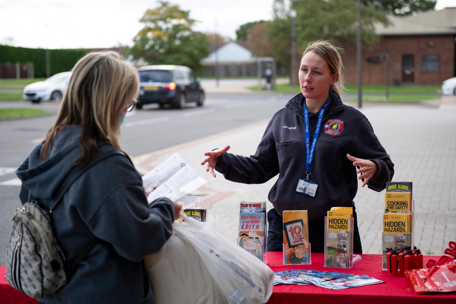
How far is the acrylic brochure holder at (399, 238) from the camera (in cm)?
255.3
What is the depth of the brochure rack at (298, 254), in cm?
272.9
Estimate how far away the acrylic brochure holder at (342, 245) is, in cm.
261.3
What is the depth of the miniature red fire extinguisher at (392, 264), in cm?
251.0
